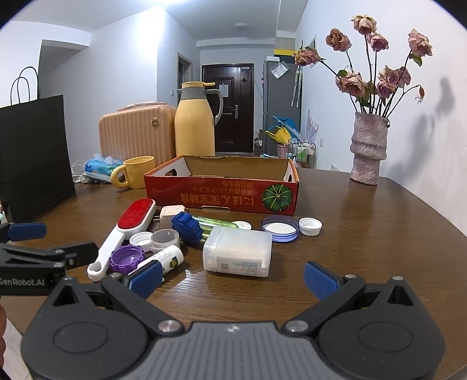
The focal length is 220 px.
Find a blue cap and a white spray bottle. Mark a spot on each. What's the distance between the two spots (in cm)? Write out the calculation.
Blue cap: pixel (187, 228), depth ≈ 30.7 cm
White spray bottle: pixel (166, 257), depth ≈ 26.3 cm
Difference across the image ≈ 3.9 cm
Depth difference = 30.7 − 26.3 = 4.4 cm
Distance = √(difference across the image² + depth difference²) = √(3.9² + 4.4²) = 5.9 cm
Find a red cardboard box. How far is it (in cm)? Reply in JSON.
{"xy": [222, 194], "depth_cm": 42.7}
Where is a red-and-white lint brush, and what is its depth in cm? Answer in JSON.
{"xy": [123, 234], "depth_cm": 32.2}
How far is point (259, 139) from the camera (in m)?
3.750
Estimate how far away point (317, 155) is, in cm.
199.8
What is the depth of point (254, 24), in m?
2.833
